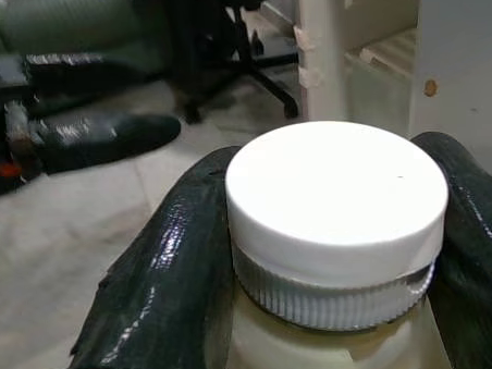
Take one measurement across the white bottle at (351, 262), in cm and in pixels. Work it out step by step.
Actual span: about 3.1 cm
Edges: (234, 263), (434, 262)
Apparent span = sqrt((434 - 234)^2 + (263 - 262)^2) = 200 px
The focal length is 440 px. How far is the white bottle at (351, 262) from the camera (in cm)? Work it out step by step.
Depth = focal length * actual span / apparent span = 440 * 3.1 / 200 = 6.8 cm
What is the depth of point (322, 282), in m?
0.062
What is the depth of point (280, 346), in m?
0.070
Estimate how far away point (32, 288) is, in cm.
101.3
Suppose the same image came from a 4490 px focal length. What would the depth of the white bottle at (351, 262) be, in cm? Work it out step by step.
Depth = focal length * actual span / apparent span = 4490 * 3.1 / 200 = 69.6 cm
